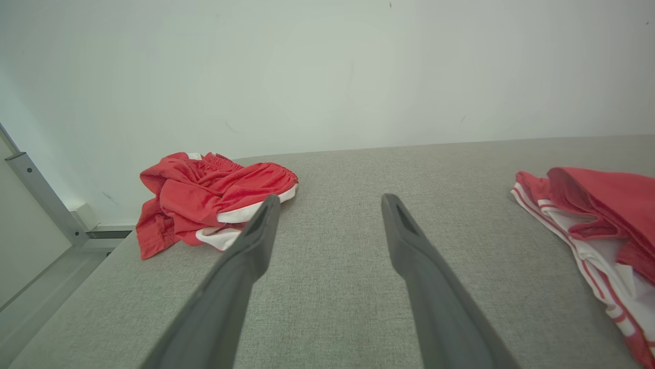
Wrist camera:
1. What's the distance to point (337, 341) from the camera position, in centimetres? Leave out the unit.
19.0
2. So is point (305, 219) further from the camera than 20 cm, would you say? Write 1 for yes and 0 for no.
1
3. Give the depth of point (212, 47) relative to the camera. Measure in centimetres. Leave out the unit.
55.8
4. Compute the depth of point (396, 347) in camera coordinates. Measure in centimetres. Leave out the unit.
18.3
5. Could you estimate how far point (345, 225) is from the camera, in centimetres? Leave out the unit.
28.5
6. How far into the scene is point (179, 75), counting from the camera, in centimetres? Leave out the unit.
59.1
